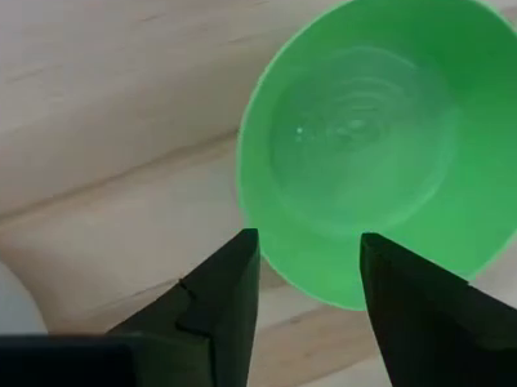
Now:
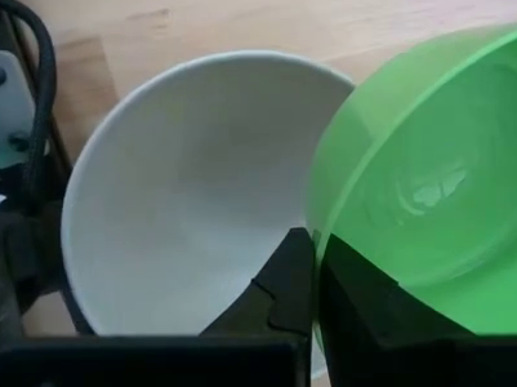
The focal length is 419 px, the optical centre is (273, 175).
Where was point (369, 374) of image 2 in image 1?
on the gripper
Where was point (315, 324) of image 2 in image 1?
on the gripper
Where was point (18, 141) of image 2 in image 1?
out of view
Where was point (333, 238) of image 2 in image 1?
on the gripper
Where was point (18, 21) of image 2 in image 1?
out of view
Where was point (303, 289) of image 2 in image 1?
on the gripper
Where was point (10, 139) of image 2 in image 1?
out of view
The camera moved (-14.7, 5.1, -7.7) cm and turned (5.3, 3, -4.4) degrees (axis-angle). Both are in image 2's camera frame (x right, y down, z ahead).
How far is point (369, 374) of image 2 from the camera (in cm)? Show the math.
Match in image 1: it moves with the camera, so can't triangulate
Estimated depth ≈ 6.2 cm
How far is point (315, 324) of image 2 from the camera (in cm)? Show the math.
Match in image 1: it moves with the camera, so can't triangulate
Estimated depth ≈ 9.3 cm
